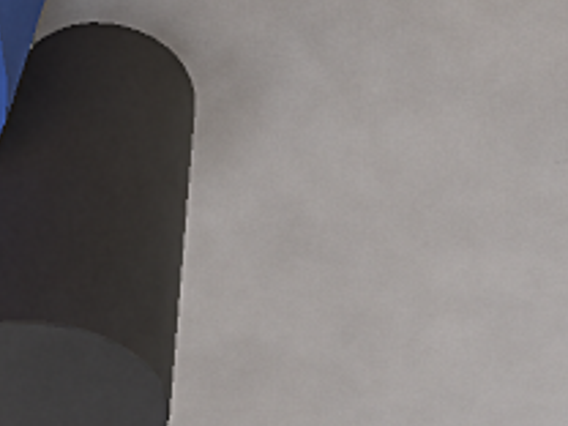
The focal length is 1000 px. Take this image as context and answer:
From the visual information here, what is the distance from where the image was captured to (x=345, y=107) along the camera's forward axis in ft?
0.797

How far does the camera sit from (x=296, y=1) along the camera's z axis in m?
0.222

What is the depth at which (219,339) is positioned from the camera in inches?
11.86

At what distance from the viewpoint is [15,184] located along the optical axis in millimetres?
186

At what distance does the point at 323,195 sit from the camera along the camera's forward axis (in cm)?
26.2

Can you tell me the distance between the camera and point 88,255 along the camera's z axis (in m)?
0.173

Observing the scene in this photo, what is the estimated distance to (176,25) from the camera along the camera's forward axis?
0.225 m

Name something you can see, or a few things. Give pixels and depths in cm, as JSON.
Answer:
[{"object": "cylinder", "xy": [69, 266], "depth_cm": 17.0}]
